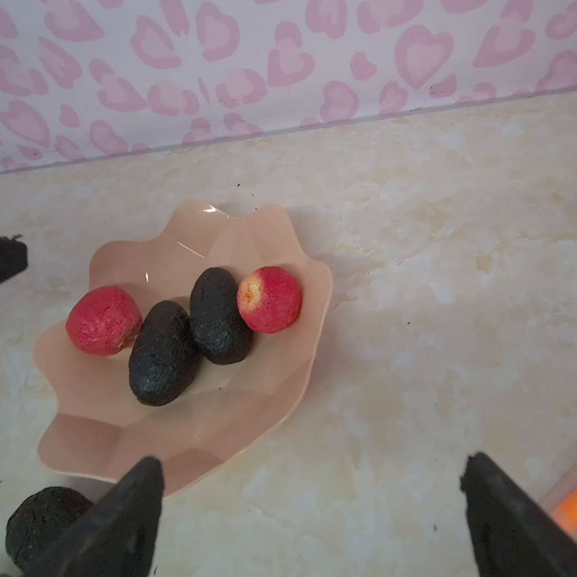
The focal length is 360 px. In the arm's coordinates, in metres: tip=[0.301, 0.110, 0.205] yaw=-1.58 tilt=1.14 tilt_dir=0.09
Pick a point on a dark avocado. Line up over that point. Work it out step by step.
Dark avocado: at (167, 356)
Where the gripper would land: (363, 531)
Error right in the image ≈ -0.143 m
Error up in the image ≈ 0.109 m
Image right, in the arm's axes = (cos(yaw), sin(yaw)) = (cos(-1.58), sin(-1.58)) = (-0.009, -1.000)
Image up, in the arm's axes = (-sin(yaw), cos(yaw)) = (1.000, -0.009)
Move = error right × image right + error up × image up = -0.143 × (-0.009, -1.000) + 0.109 × (1.000, -0.009) = (0.110, 0.142) m
New position = tip + move = (0.301, 0.110) + (0.110, 0.142) = (0.411, 0.252) m
Distance to move = √(0.110² + 0.142²) = 0.180 m
Lined up to begin with (within 0.02 m)? 0.180 ≥ 0.02, so no
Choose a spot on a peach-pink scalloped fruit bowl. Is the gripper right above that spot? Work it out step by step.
Peach-pink scalloped fruit bowl: at (103, 432)
Where the gripper would land: (363, 531)
Error right in the image ≈ -0.193 m
Error up in the image ≈ 0.060 m
Image right, in the arm's axes = (cos(yaw), sin(yaw)) = (cos(-1.58), sin(-1.58)) = (-0.009, -1.000)
Image up, in the arm's axes = (-sin(yaw), cos(yaw)) = (1.000, -0.009)
Move = error right × image right + error up × image up = -0.193 × (-0.009, -1.000) + 0.060 × (1.000, -0.009) = (0.062, 0.192) m
New position = tip + move = (0.301, 0.110) + (0.062, 0.192) = (0.363, 0.302) m
Distance to move = √(0.062² + 0.192²) = 0.202 m
Lined up (within 0.02 m)? 0.202 ≥ 0.02, so no
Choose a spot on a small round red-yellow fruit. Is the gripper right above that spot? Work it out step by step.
Small round red-yellow fruit: at (268, 291)
Where the gripper would land: (363, 531)
Error right in the image ≈ -0.056 m
Error up in the image ≈ 0.144 m
Image right, in the arm's axes = (cos(yaw), sin(yaw)) = (cos(-1.58), sin(-1.58)) = (-0.009, -1.000)
Image up, in the arm's axes = (-sin(yaw), cos(yaw)) = (1.000, -0.009)
Move = error right × image right + error up × image up = -0.056 × (-0.009, -1.000) + 0.144 × (1.000, -0.009) = (0.145, 0.055) m
New position = tip + move = (0.301, 0.110) + (0.145, 0.055) = (0.446, 0.165) m
Distance to move = √(0.145² + 0.055²) = 0.155 m
Lined up (within 0.02 m)? 0.155 ≥ 0.02, so no
